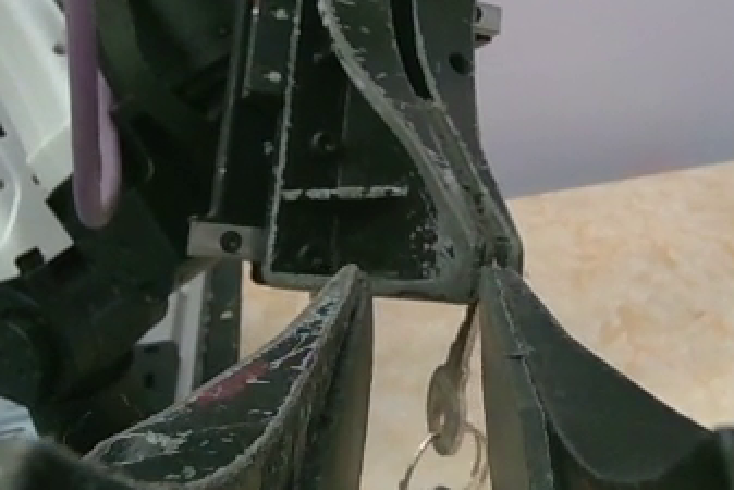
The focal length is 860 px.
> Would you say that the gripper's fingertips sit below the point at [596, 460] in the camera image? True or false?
false
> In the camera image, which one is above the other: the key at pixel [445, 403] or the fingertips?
the fingertips
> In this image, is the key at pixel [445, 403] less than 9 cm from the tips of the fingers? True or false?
true
